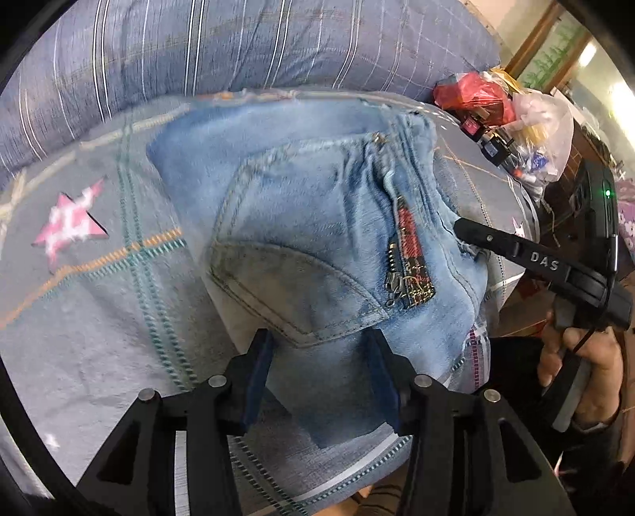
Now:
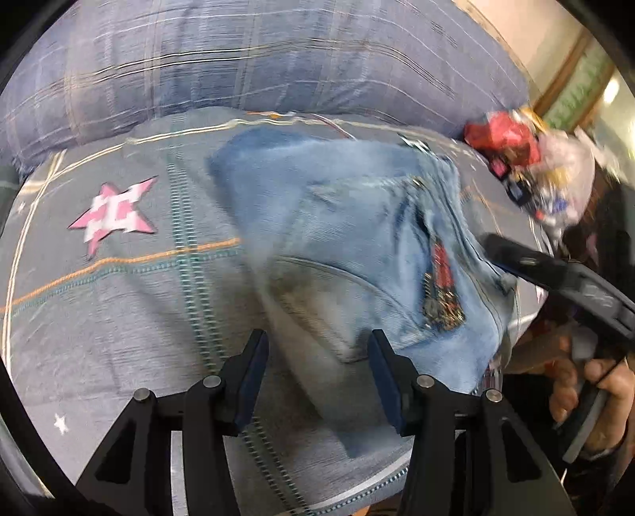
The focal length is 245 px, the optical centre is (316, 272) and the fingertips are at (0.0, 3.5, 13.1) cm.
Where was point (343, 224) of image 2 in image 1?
[285, 196]
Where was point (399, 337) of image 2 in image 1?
[359, 318]
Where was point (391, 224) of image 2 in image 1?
[344, 189]
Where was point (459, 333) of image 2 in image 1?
[428, 309]
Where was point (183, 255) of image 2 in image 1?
[132, 254]
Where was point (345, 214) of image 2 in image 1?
[286, 184]
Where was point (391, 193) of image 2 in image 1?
[342, 152]
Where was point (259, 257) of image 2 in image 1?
[197, 244]
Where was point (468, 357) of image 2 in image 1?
[438, 335]
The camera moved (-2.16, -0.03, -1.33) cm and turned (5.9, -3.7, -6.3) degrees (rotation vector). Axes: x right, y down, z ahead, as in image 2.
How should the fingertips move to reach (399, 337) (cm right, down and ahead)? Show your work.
Same point in image 1: (359, 318)
Lens distortion: too large to triangulate
Depth by eye: about 12.4 cm
Right of the camera: about 4.5 cm
Down from the camera: about 3.5 cm
From the fingertips = (right, down, depth) - fingertips = (4.5, 3.5, 12.4) - (0.0, 3.5, 13.1) = (4.5, 0.0, -0.7) cm
If I closed now, would that point be between the fingertips? maybe
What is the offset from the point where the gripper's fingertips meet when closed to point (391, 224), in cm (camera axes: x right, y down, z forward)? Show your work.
Same point in image 1: (344, 189)
Lens distortion: too large to triangulate
Depth by eye: about 14.4 cm
Right of the camera: about 4.6 cm
Down from the camera: about -3.0 cm
From the fingertips = (right, down, depth) - fingertips = (4.6, -3.0, 14.4) - (0.0, 3.5, 13.1) = (4.6, -6.5, 1.3) cm
If I closed now, would that point be between the fingertips? no
